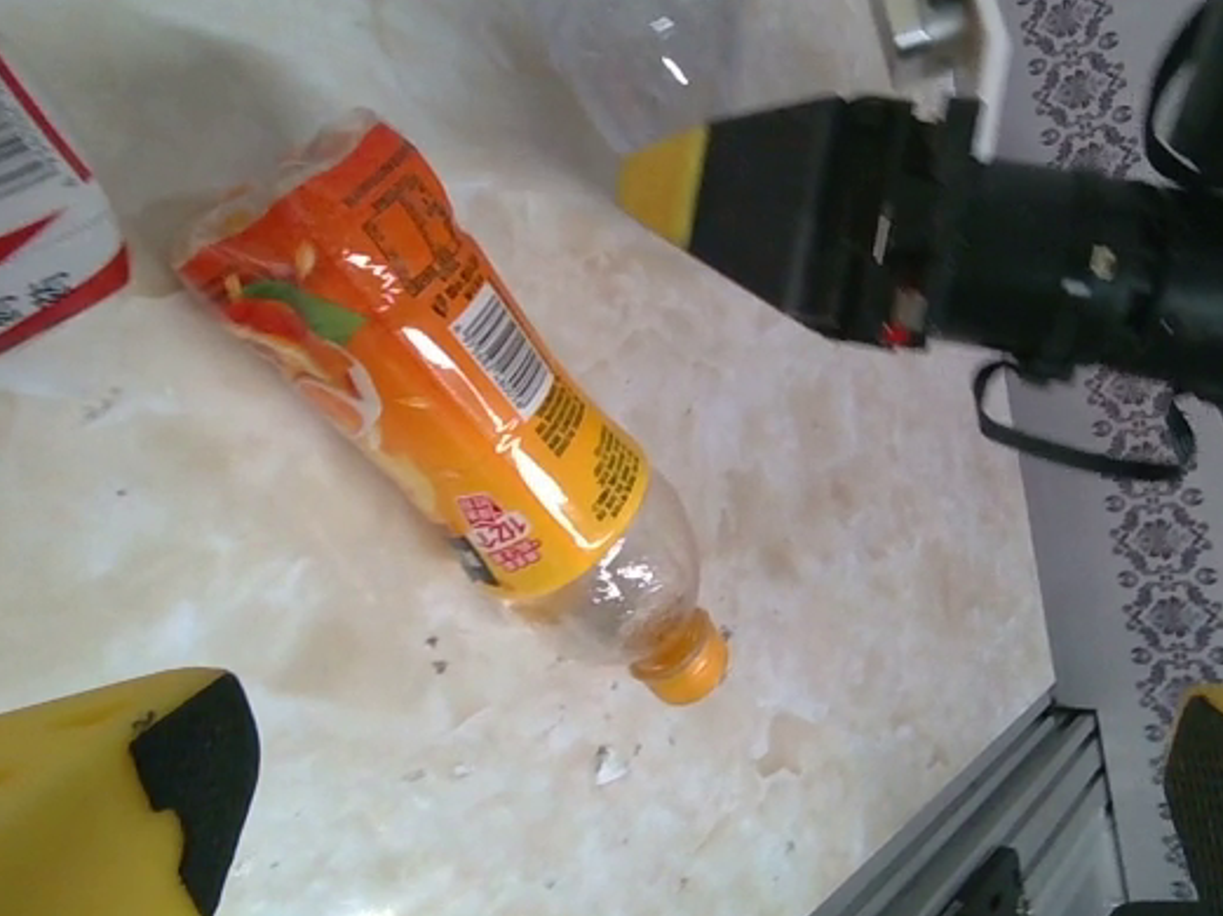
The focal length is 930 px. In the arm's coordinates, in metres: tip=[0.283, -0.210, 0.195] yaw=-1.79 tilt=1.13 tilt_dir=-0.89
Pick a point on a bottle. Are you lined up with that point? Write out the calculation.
Bottle: at (339, 266)
Where the gripper would land, going straight down: (45, 703)
Error right in the image ≈ 0.017 m
Error up in the image ≈ 0.093 m
Image right, in the arm's axes = (cos(yaw), sin(yaw)) = (cos(-1.79), sin(-1.79)) = (-0.217, -0.976)
Image up, in the arm's axes = (-sin(yaw), cos(yaw)) = (0.976, -0.217)
Move = error right × image right + error up × image up = 0.017 × (-0.217, -0.976) + 0.093 × (0.976, -0.217) = (0.087, -0.037) m
Target = tip + move = (0.283, -0.210) + (0.087, -0.037) = (0.370, -0.247) m
Distance to move = √(0.087² + (-0.037)²) = 0.095 m
Lined up (within 0.02 m)? 0.095 ≥ 0.02, so no
